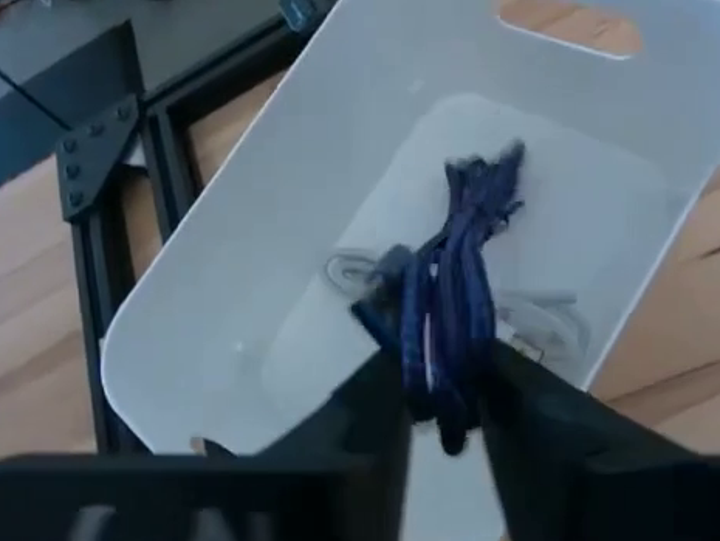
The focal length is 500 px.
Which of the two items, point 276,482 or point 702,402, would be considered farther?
point 702,402

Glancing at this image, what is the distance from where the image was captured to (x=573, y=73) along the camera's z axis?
18.6 centimetres

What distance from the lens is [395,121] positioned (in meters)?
0.238

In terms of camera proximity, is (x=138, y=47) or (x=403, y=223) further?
(x=138, y=47)

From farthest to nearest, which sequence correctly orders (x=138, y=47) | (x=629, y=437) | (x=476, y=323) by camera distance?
(x=138, y=47) → (x=476, y=323) → (x=629, y=437)

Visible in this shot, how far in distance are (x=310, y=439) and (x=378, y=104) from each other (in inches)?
7.35

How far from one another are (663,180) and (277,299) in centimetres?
17.6

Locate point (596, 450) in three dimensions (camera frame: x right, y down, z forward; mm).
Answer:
(29, 22, 58)

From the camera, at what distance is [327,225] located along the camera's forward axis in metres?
0.238

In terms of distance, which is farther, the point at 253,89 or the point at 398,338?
the point at 253,89

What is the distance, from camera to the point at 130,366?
0.578 feet

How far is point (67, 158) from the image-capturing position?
307 millimetres

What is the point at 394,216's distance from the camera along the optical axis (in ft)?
0.796

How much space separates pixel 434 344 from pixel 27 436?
275 millimetres

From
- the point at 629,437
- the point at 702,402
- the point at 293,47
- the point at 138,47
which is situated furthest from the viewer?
the point at 138,47

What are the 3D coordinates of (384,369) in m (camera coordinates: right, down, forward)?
(0.004, 0.017, 0.085)

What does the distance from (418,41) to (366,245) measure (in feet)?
0.308

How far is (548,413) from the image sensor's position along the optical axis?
68 mm

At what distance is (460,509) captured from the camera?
0.190 meters

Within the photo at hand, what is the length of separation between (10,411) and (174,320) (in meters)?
0.171

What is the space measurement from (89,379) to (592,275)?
242 mm

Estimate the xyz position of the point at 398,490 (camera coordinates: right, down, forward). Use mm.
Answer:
(6, 34, 76)

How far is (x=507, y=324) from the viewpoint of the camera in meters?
0.206
